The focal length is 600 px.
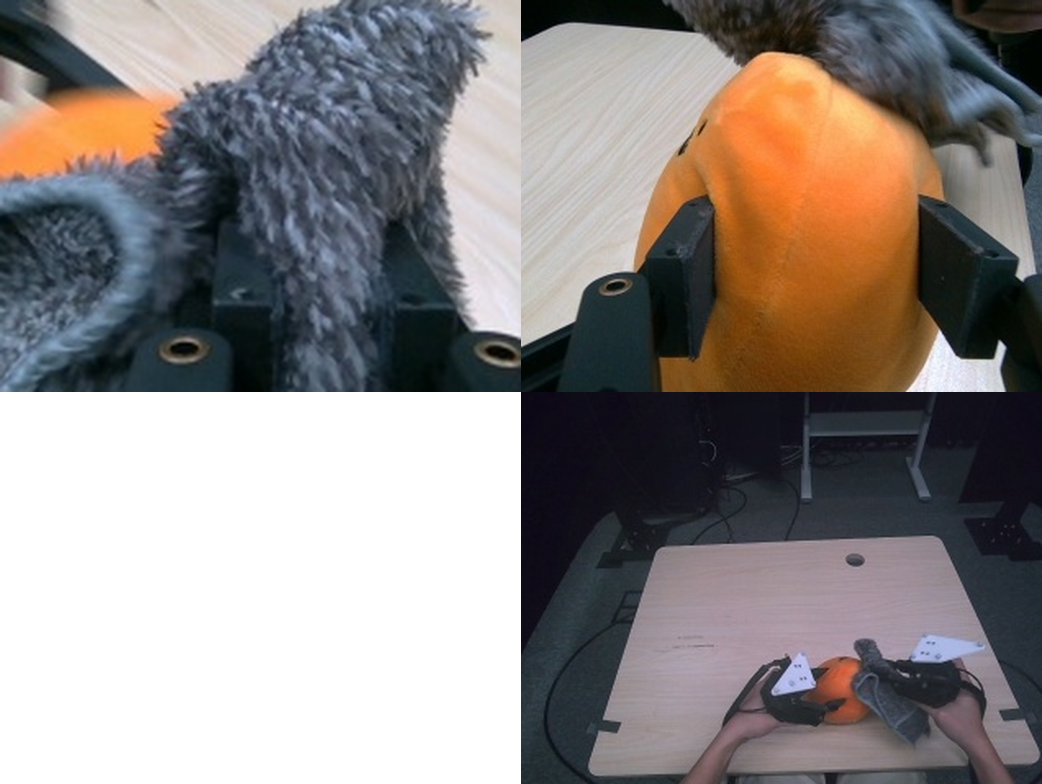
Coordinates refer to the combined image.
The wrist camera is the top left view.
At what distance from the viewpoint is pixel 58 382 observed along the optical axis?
0.09 m

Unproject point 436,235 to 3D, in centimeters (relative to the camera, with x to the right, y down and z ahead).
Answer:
(2.9, 0.7, 9.8)

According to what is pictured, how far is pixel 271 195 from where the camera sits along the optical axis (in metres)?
0.08

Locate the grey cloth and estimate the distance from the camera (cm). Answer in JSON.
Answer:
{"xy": [327, 139], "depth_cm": 8.1}

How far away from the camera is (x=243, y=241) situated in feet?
0.28

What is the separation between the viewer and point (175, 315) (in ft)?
0.29

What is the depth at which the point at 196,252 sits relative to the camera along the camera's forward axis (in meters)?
0.09

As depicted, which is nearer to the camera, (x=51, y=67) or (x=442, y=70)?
(x=442, y=70)

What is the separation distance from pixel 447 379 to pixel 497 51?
0.34 meters

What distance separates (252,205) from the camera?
8.3 cm

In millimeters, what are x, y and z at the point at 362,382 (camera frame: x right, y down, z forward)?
(13, 23, 74)

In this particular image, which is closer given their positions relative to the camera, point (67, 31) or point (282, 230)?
point (282, 230)

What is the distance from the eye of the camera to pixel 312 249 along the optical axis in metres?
0.08

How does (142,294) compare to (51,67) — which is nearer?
(142,294)

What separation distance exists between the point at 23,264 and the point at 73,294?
1.2cm

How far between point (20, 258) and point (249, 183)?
44 mm

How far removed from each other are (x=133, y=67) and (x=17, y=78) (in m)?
0.07

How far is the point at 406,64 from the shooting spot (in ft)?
0.29
